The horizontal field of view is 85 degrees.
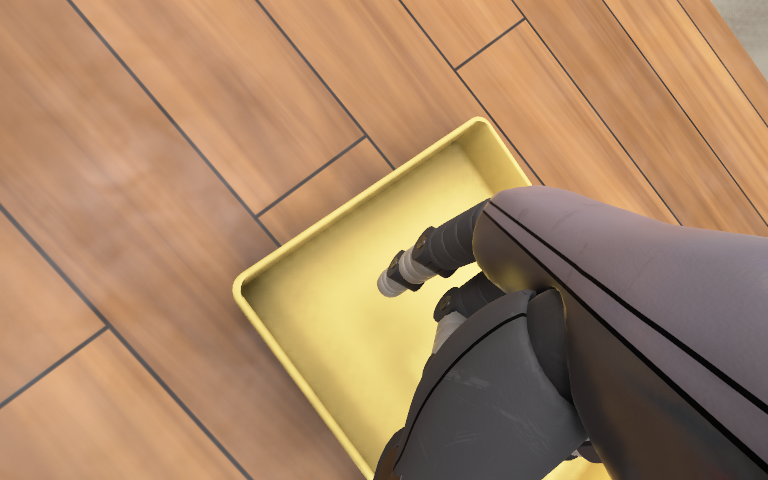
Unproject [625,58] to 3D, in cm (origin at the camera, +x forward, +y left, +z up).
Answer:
(41.3, -23.7, 17.8)

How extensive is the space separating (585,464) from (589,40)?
0.370 metres

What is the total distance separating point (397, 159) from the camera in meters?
0.311

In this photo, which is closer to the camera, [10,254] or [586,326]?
[586,326]

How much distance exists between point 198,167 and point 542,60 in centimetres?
30.4

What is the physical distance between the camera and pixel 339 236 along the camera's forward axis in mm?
282

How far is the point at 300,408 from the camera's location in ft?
0.848

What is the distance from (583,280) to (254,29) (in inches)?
11.69

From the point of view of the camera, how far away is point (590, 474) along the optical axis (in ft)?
0.991

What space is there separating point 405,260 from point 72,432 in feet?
0.653

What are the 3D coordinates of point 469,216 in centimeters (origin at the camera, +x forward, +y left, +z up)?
(13.7, -2.8, 0.8)

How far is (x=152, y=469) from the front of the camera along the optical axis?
0.228 meters

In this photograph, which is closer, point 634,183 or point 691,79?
point 634,183

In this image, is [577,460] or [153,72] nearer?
[153,72]

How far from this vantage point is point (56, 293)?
0.748 ft

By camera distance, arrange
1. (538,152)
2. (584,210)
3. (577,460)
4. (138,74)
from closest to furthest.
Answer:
(584,210)
(138,74)
(577,460)
(538,152)

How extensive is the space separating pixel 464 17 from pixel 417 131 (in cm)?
11.8

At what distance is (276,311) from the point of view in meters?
0.260

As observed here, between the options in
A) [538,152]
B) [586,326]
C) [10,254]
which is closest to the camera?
[586,326]

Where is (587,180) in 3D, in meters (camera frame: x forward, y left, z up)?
(0.369, -0.178, 0.052)

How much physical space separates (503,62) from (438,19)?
66 mm

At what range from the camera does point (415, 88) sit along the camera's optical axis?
327mm

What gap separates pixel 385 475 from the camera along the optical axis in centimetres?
9.3
